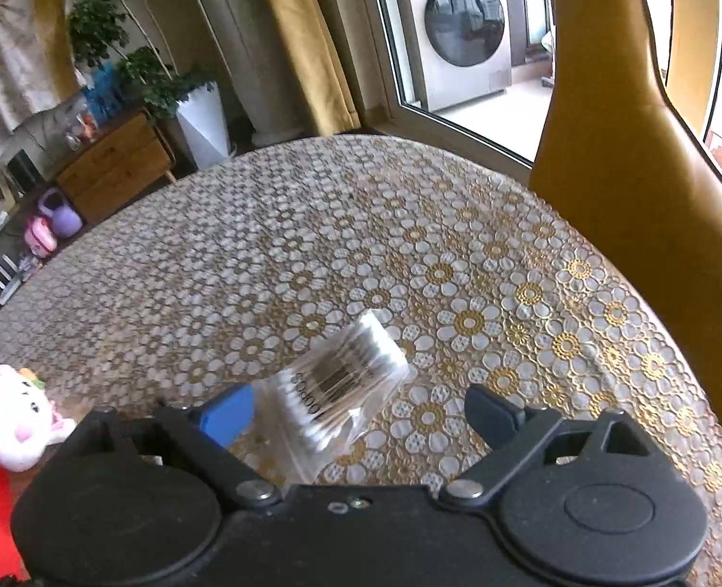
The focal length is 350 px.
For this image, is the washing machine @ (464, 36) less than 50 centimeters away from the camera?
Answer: no
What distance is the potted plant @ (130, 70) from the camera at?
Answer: 108.5 centimeters
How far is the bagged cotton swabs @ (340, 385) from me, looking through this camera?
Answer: 18.8 centimeters
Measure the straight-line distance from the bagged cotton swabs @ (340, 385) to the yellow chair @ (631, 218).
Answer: 47.1 centimeters
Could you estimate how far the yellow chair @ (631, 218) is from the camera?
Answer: 38.8 centimeters
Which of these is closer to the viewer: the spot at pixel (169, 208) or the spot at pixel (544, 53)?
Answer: the spot at pixel (169, 208)
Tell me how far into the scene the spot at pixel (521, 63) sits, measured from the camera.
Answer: 154.4 centimeters
